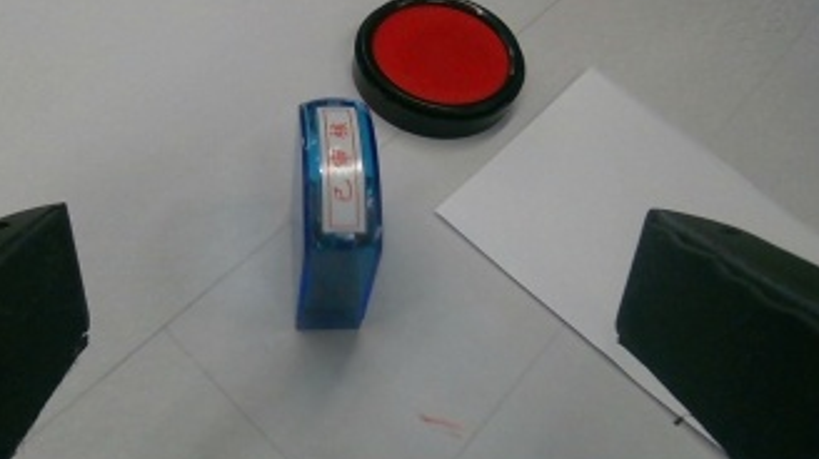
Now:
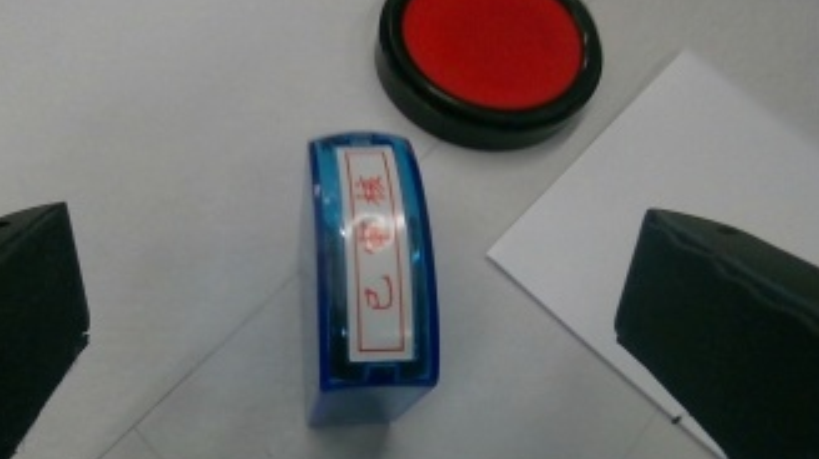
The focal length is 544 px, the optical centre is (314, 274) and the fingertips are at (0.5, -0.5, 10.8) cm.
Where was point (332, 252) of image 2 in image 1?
[313, 182]
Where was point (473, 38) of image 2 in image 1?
[426, 53]
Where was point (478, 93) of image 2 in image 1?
[429, 92]
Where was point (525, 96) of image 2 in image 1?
[465, 94]
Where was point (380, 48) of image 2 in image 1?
[356, 62]
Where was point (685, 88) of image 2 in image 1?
[592, 95]
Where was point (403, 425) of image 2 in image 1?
[368, 331]
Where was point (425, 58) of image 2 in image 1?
[389, 67]
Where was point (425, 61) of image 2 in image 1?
[389, 69]
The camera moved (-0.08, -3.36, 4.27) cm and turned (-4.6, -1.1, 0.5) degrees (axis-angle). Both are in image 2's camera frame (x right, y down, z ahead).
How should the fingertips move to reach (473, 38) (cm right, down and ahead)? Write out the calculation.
Match in image 1: (426, 53)
Lens distortion: small
Without the rotation = (426, 53) rotated by (4.6, 1.1, -0.5) degrees = (439, -2)
Disparity in y = -2 - 38 = -40 px
Pixels from centre = -2 - 274 = -276 px
Depth = (focal length · move down - pixels from centre · move ahead) / disparity = (544 · (-3.36) - (-276) · 4.27) / (-40) = (-1827.84 - (-1178.52)) / (-40) = -649.32 / (-40) = 16.2 cm
Right of the camera = (x - centre x) · depth / focal length = (473 - 314) · 16.2 / 544 = 4.7 cm
Down from the camera = (y - centre y) · depth / focal length = (38 - 274) · 16.2 / 544 = -7.0 cm
From the fingertips = (right, down, depth) - fingertips = (4.7, -7.0, 16.2) - (0.5, -0.5, 10.8) = (4.2, -6.5, 5.4) cm
Is that point where the fingertips would close? no
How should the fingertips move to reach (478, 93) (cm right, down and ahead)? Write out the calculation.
Match in image 1: (429, 92)
Lens distortion: small
Without the rotation = (429, 92) rotated by (4.6, 1.1, -0.5) degrees = (442, 40)
Disparity in y = 40 - 93 = -53 px
Pixels from centre = 40 - 274 = -234 px
Depth = (focal length · move down - pixels from centre · move ahead) / disparity = (544 · (-3.36) - (-234) · 4.27) / (-53) = (-1827.84 - (-999.18)) / (-53) = -828.66 / (-53) = 15.6 cm
Right of the camera = (x - centre x) · depth / focal length = (478 - 314) · 15.6 / 544 = 4.7 cm
Down from the camera = (y - centre y) · depth / focal length = (93 - 274) · 15.6 / 544 = -5.2 cm
From the fingertips = (right, down, depth) - fingertips = (4.7, -5.2, 15.6) - (0.5, -0.5, 10.8) = (4.2, -4.7, 4.8) cm
Is that point where the fingertips would close? no
